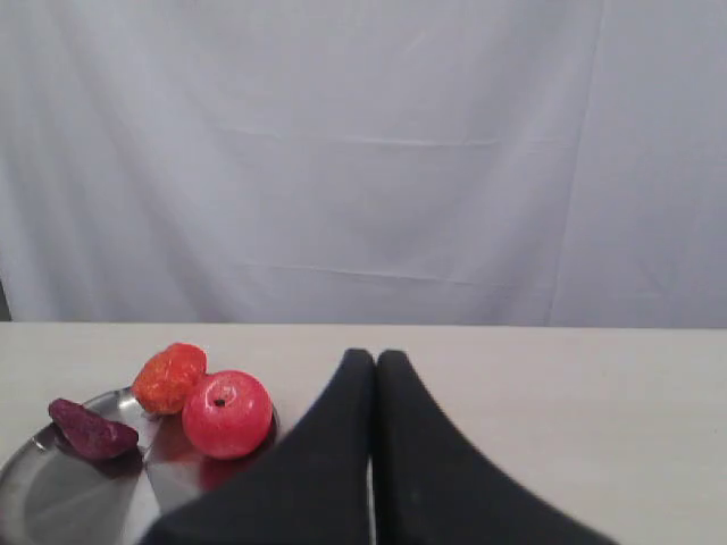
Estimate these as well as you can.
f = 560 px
(1) Can you tell how far pixel (x=621, y=468) is from the camera? Use cm. Reply in plain English.
Solution: Pixel (x=621, y=468) appears at a camera distance of 49.0 centimeters.
(2) How far does the camera sit from pixel (x=27, y=452)? Use cm. Reply in plain English.
Solution: Pixel (x=27, y=452) appears at a camera distance of 56.3 centimeters.
(3) Can you tell how far pixel (x=650, y=443) is from the camera? Use cm. Reply in plain English.
Solution: Measured from the camera, pixel (x=650, y=443) is 51.5 centimeters away.
